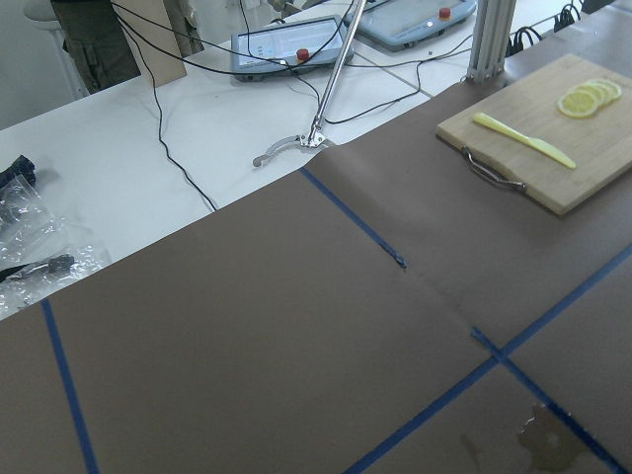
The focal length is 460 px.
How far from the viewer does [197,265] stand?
2.013 feet

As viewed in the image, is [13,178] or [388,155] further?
[13,178]

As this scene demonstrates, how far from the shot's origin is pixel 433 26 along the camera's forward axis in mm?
1138

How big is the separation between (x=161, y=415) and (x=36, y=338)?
8.14 inches

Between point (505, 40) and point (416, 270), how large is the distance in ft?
1.565

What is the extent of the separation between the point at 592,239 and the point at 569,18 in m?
0.676

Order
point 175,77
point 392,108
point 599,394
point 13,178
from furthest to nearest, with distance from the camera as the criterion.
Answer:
1. point 175,77
2. point 392,108
3. point 13,178
4. point 599,394

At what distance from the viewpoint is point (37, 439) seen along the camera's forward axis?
1.568 ft

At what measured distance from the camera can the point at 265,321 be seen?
547 millimetres

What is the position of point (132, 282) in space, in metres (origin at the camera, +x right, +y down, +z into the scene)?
(-0.241, 0.057, 0.604)

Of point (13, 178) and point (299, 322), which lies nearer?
point (299, 322)

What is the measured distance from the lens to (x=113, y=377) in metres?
0.517

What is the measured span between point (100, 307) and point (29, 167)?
1.623 feet

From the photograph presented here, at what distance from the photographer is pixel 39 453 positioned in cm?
46.8

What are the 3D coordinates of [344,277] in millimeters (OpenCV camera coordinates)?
(35, 48, 578)

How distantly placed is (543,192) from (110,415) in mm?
597

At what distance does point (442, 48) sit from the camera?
1.118 meters

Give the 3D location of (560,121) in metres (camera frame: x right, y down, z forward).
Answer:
(0.378, -0.183, 0.710)

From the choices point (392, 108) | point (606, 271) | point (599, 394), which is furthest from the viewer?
point (392, 108)

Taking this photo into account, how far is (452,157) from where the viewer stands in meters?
0.706

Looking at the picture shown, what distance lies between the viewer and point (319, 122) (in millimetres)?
945

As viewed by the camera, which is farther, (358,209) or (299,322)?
(358,209)

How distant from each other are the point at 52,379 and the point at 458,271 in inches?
19.43
